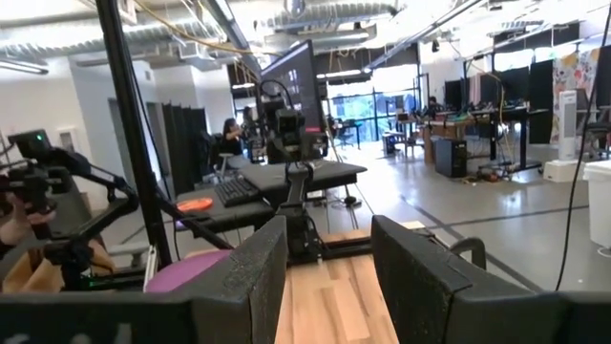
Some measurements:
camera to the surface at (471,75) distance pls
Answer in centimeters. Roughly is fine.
527 cm
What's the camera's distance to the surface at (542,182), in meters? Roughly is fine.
4.06 m
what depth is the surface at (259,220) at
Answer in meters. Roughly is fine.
1.15 m
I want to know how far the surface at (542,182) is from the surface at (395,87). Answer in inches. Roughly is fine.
109 in
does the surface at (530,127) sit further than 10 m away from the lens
no
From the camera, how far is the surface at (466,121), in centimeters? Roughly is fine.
478 cm
